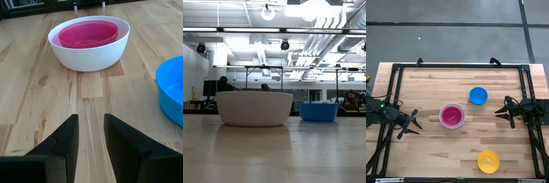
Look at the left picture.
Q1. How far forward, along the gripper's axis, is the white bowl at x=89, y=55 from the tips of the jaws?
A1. 0.19 m

